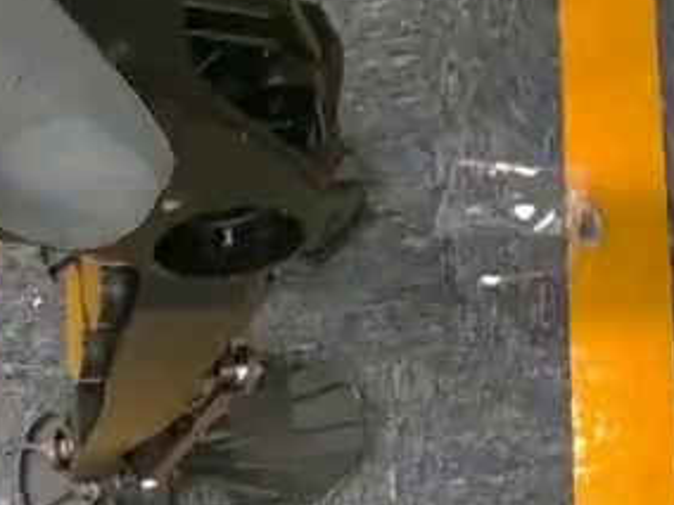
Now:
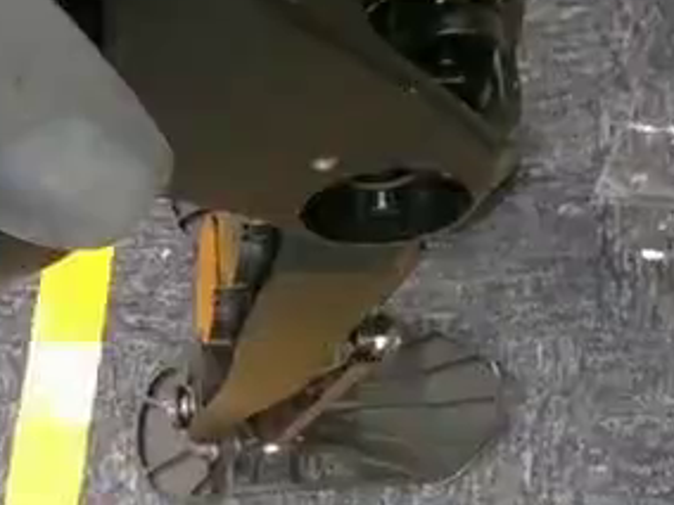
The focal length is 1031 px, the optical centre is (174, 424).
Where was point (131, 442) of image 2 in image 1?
[14, 488]
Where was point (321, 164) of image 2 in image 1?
[168, 206]
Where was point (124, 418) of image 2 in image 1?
[5, 465]
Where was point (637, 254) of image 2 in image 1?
[477, 280]
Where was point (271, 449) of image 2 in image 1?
[150, 484]
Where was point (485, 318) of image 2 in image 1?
[344, 347]
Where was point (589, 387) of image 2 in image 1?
[443, 406]
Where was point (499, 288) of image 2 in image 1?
[355, 317]
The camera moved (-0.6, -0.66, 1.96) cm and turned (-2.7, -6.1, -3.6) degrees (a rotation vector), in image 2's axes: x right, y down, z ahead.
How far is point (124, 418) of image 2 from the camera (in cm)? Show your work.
In image 1: (5, 465)
Lens distortion: small
With the camera's turn undone = (5, 465) rotated by (2.7, 6.1, 3.6) degrees = (116, 409)
Shift in y = 409 - 418 = -9 px, too small to triangulate
Estimated depth ≈ 71.8 cm
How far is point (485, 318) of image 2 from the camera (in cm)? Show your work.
In image 1: (344, 347)
Lens distortion: small
With the camera's turn undone = (344, 347) rotated by (2.7, 6.1, 3.6) degrees = (466, 310)
Shift in x = 466 - 485 = -19 px
Pixels from centre = 466 - 174 = 292 px
Depth = (focal length * move right - pixels from centre * move ahead) / shift = (1031 * (-0.6) - 292 * 1.96) / (-19) = (-618.6 - 572.32) / (-19) = -1190.92 / (-19) = 62.7 cm
